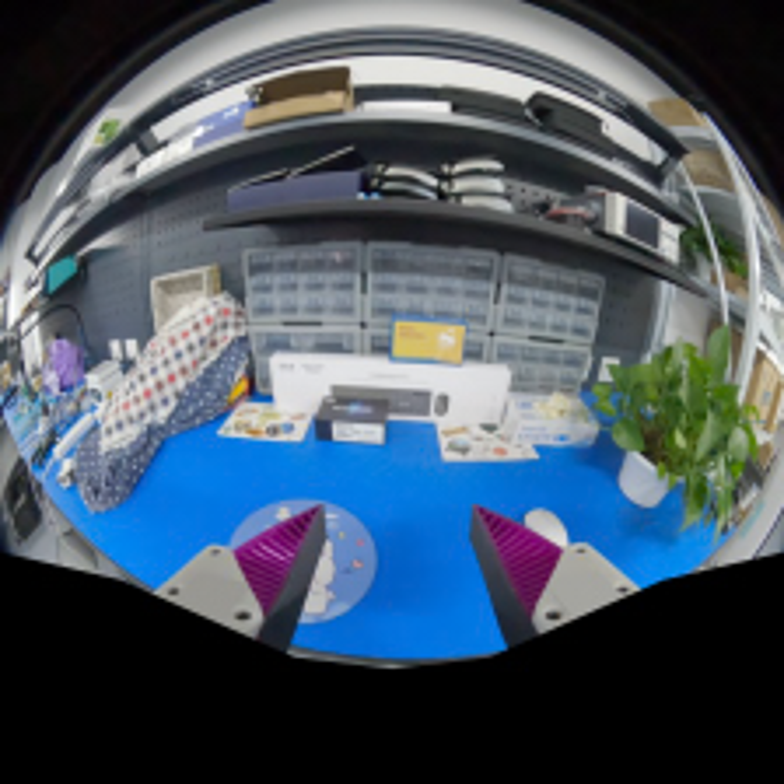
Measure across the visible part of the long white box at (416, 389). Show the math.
Physical size ≈ 52.9 cm
Edge pixels: (273, 380), (507, 396)
Size in pixels = √((507 - 273)² + (396 - 380)²) = 235 px
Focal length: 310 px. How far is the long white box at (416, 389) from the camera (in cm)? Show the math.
Depth = focal length × physical size / size in pixels = 310 × 52.9 / 235 = 69.8 cm
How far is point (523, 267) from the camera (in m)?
0.580
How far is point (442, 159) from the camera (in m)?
0.602
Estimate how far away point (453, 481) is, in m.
0.522
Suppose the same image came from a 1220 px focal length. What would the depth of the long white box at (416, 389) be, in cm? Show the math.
Depth = focal length × physical size / size in pixels = 1220 × 52.9 / 235 = 274.6 cm
